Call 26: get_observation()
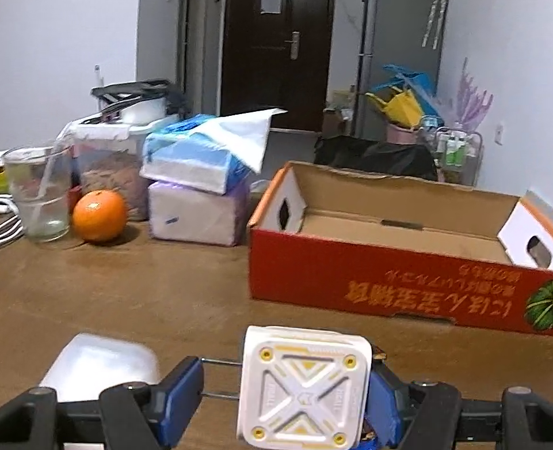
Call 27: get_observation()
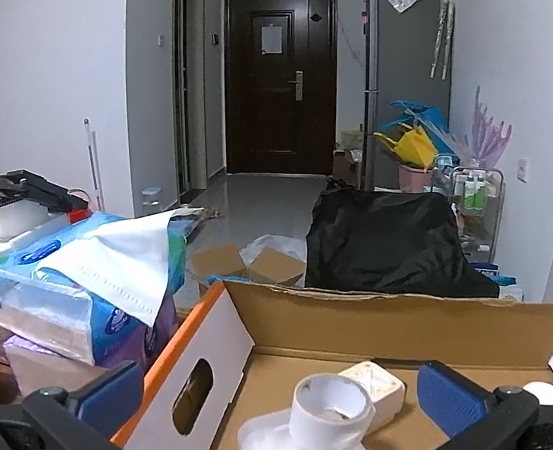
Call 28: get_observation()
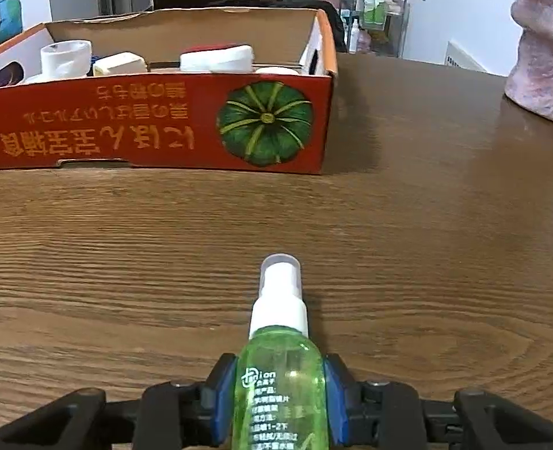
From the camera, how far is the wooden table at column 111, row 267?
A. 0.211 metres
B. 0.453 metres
A
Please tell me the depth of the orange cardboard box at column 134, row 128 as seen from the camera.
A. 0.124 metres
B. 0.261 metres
B
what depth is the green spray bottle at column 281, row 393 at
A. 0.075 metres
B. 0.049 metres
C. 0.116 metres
C
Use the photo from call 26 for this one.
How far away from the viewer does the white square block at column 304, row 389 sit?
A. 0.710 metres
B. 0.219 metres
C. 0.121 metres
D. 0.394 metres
C
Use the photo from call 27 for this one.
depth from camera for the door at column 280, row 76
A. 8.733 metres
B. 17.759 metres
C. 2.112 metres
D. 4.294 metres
D
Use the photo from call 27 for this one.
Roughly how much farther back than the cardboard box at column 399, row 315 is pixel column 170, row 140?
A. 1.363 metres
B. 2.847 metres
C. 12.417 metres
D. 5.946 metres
B
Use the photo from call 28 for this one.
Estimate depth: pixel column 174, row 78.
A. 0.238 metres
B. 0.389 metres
A
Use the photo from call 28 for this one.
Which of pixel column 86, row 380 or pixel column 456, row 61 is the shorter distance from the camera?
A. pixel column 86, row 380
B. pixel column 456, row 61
A
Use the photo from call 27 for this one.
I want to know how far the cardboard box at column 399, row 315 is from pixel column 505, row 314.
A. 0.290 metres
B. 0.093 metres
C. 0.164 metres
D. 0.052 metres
B
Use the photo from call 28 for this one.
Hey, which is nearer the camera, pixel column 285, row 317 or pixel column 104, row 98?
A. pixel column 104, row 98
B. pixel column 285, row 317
B
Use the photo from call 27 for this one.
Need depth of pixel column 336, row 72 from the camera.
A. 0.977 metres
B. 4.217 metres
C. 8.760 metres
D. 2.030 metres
B
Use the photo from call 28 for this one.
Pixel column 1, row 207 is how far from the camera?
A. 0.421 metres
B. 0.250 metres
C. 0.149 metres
B
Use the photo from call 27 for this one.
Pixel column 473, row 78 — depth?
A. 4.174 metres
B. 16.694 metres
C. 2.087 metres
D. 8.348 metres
C
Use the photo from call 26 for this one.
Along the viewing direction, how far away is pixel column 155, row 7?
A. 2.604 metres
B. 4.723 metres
A
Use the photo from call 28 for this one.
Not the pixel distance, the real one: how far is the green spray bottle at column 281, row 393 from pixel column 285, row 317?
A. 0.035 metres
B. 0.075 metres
A
